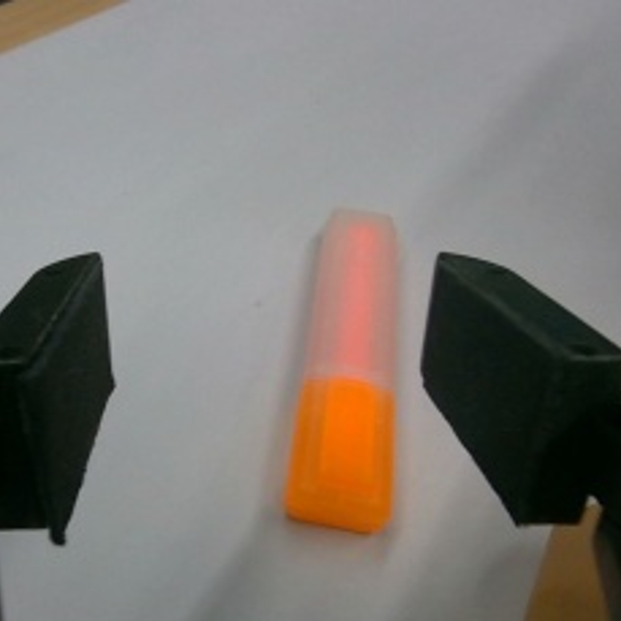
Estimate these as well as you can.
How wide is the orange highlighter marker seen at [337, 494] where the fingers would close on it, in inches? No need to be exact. 1 inch
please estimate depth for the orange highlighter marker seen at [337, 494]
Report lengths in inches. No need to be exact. 6 inches
